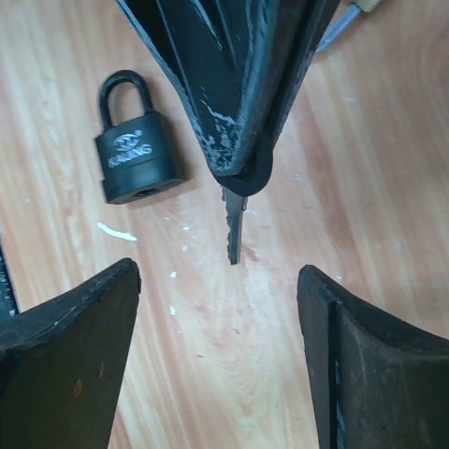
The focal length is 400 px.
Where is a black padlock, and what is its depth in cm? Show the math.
Location: (141, 164)
Edges: (95, 144), (164, 124)
Size in the image = √((164 − 95)² + (144 − 124)²) = 72 px
True size ≈ 5.1 cm
Depth = focal length × true size / size in the image = 400 × 5.1 / 72 = 28.3 cm
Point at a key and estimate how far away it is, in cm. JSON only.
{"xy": [232, 195], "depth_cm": 13.6}
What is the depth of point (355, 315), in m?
0.09
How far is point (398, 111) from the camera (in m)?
0.24
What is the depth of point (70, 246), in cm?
31.4
